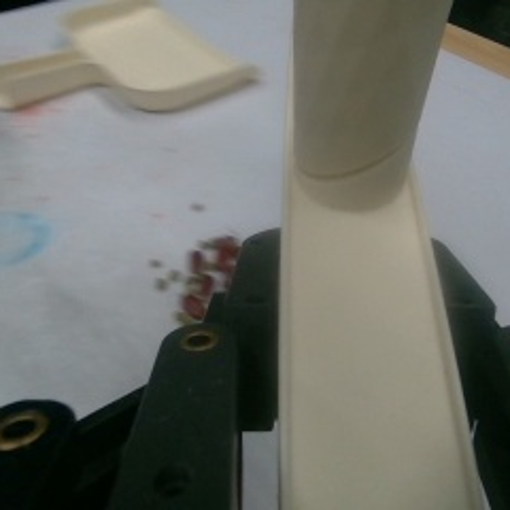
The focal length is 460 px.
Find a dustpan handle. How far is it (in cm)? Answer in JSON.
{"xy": [15, 83], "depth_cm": 32.2}
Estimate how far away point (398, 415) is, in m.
0.068
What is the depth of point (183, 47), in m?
0.400
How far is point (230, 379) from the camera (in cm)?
6.4
